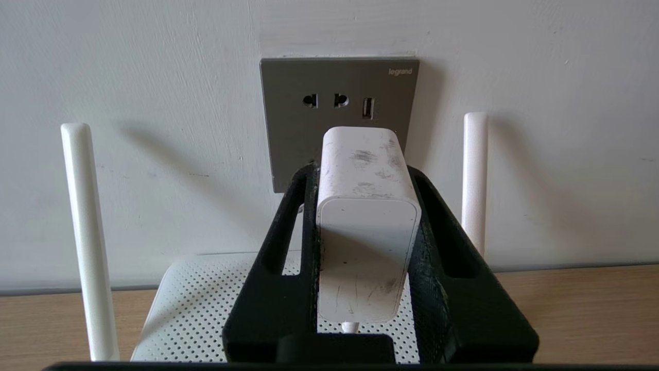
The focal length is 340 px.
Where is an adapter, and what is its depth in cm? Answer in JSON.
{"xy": [368, 226], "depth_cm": 9.6}
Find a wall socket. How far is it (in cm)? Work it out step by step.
Position in the image: (288, 123)
Endpoints: (266, 126), (409, 124)
Apparent span = sqrt((409 - 266)**2 + (126 - 124)**2) = 143 px
Actual span ~ 8.8 cm
Distance = focal length * actual span / apparent span = 340 * 8.8 / 143 = 20.9 cm
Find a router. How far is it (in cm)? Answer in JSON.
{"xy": [190, 293], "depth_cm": 23.8}
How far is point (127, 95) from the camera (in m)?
0.195
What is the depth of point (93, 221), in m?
0.196
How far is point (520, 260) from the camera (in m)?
0.305
